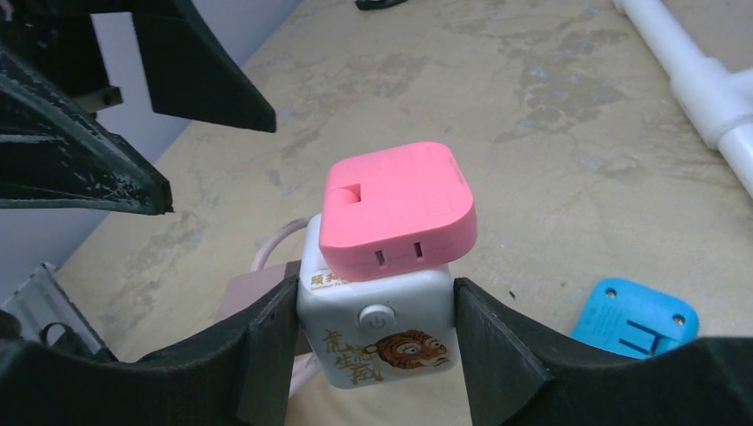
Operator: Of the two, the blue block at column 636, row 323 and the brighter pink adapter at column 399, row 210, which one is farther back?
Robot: the blue block
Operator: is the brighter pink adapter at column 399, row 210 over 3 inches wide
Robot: no
